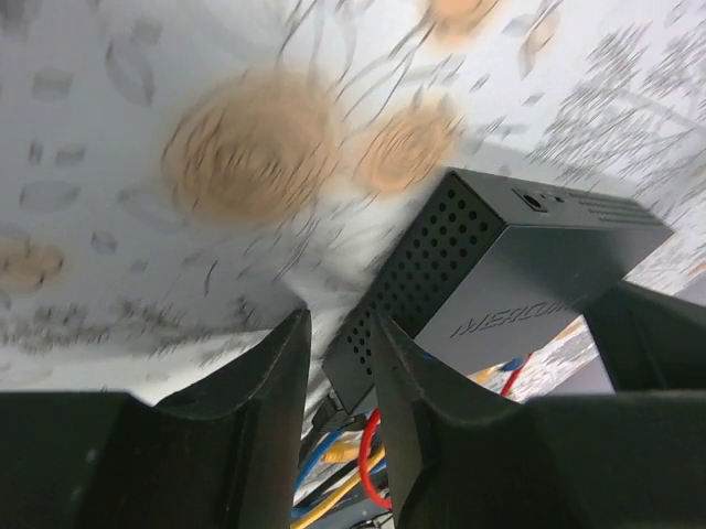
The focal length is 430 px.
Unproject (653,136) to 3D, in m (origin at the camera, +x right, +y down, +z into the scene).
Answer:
(0.130, -0.056, 0.179)

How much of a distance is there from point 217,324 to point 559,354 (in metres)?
0.465

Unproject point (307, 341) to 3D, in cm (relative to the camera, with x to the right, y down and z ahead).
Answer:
(-1.1, 2.2, 13.3)

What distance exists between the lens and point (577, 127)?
0.476ft

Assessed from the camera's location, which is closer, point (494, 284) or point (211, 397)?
point (211, 397)

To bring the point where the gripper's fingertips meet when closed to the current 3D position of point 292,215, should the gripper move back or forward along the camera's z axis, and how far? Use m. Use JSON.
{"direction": "back", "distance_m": 0.039}

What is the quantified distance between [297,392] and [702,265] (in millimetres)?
599

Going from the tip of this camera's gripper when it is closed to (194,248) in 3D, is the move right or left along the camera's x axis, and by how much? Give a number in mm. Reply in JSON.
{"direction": "left", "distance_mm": 34}

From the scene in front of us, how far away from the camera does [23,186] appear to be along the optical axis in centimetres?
7.4

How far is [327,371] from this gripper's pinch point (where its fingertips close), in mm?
42

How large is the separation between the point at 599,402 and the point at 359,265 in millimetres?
112

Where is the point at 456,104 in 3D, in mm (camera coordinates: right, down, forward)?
(28, -42, 109)

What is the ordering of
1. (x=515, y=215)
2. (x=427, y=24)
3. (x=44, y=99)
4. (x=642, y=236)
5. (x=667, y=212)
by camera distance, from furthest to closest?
(x=667, y=212) > (x=642, y=236) > (x=515, y=215) > (x=427, y=24) > (x=44, y=99)

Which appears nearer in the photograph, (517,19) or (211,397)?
(211,397)

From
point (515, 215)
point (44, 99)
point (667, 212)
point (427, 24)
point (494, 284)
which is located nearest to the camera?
point (44, 99)

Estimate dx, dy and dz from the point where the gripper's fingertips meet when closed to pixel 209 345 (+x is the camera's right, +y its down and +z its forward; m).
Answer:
(-0.041, 0.006, -0.013)

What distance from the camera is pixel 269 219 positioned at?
0.355 feet

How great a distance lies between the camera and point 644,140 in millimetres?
178

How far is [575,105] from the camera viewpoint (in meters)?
0.135

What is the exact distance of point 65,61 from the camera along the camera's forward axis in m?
0.064

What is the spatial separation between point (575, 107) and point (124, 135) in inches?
5.12

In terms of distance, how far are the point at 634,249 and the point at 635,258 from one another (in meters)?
0.018

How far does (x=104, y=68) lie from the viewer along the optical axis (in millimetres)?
67

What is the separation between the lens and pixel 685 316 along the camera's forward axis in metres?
0.225

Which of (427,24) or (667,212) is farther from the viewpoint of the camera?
(667,212)

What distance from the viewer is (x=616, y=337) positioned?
0.247 m
